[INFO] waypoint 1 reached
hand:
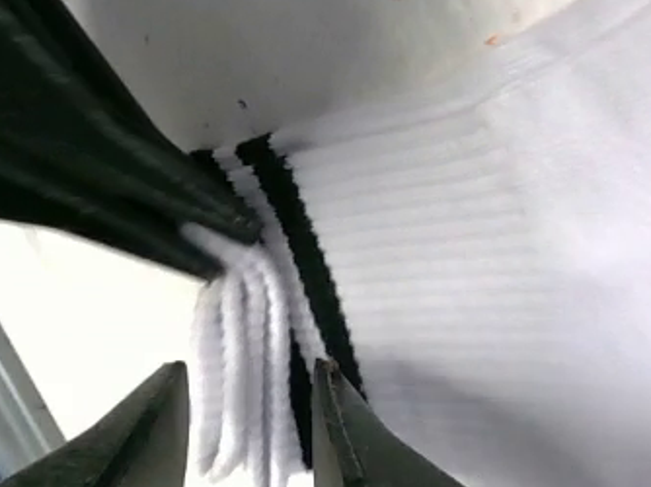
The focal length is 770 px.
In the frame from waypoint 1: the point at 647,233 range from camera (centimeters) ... 12
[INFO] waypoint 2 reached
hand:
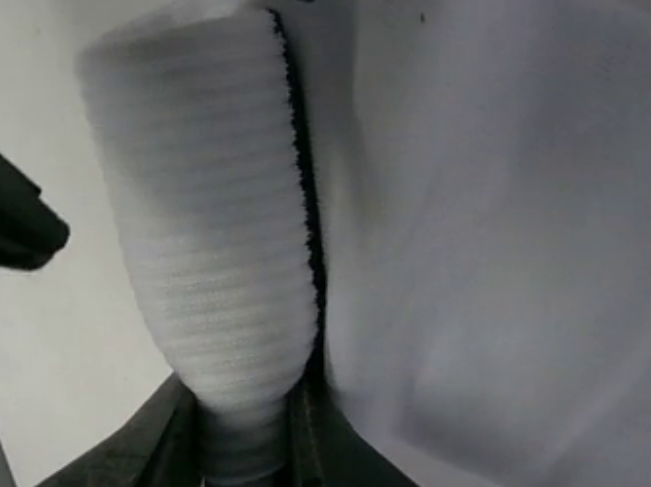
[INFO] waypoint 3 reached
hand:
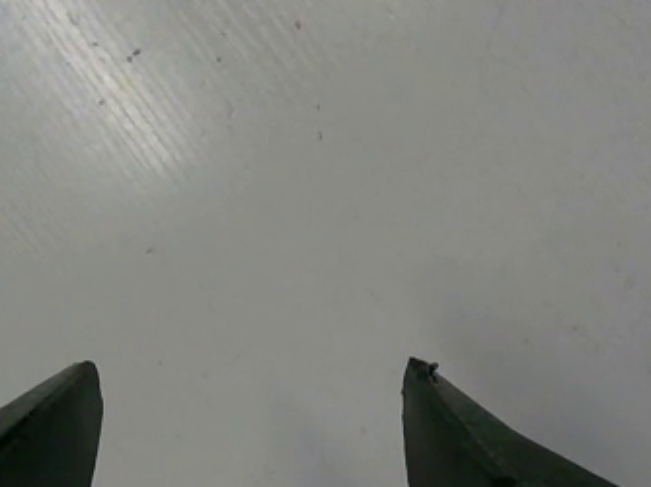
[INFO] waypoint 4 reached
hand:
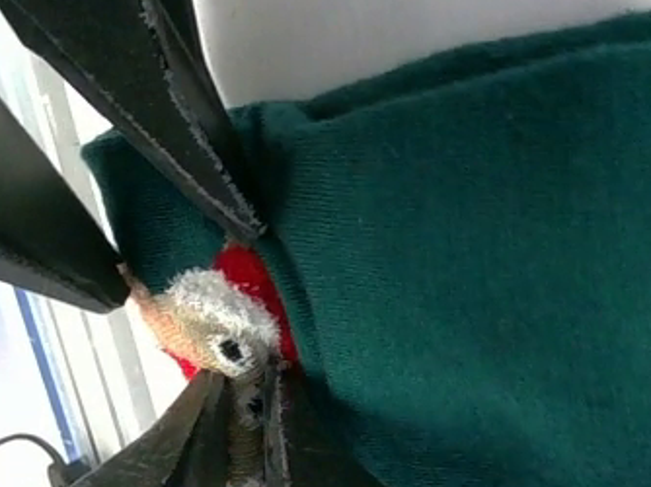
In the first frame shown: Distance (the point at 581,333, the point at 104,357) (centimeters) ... 16
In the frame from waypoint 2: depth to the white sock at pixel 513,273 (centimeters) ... 12
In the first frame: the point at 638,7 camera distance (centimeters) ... 11
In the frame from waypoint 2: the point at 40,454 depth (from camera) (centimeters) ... 24
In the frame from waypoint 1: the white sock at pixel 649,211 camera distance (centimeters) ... 12
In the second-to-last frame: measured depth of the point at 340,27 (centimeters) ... 28
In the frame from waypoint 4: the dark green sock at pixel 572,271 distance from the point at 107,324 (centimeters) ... 17
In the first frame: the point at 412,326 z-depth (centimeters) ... 16
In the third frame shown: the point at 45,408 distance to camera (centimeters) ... 11
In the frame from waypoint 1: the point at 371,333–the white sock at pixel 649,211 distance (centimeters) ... 6
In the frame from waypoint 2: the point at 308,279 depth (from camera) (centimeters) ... 12
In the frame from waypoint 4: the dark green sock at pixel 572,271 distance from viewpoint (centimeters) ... 10
